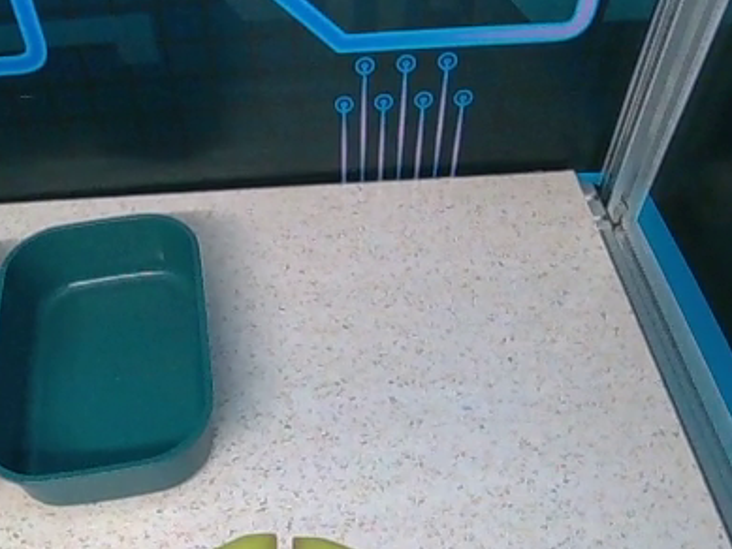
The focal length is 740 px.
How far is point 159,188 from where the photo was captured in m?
0.739

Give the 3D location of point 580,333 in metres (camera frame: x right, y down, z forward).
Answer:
(0.174, 0.049, 0.628)

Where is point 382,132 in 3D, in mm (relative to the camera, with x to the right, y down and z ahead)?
(15, -136, 724)

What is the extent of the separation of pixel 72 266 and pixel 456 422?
353mm

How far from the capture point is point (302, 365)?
597 mm

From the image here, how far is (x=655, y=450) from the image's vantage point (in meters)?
0.556

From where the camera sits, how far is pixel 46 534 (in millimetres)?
489

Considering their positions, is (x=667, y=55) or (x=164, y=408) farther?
(x=667, y=55)

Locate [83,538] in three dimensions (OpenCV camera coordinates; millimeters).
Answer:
(-197, 186, 490)

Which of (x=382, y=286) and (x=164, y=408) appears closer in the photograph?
(x=164, y=408)

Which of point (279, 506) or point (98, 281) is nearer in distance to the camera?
point (279, 506)

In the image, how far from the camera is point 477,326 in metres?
0.631

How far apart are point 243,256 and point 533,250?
264 millimetres

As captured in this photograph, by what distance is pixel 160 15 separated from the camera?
0.612 m

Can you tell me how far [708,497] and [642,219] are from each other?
0.303m

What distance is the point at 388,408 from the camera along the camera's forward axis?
0.572m

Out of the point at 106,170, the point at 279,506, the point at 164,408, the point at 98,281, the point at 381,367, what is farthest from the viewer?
the point at 106,170

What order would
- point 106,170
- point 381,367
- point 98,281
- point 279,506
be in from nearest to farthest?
point 279,506 → point 381,367 → point 98,281 → point 106,170

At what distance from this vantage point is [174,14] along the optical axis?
0.612m

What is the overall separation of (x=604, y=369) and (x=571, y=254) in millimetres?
125

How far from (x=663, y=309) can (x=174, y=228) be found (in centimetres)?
42.9

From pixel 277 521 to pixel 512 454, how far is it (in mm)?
179

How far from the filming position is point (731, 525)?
52.3 cm
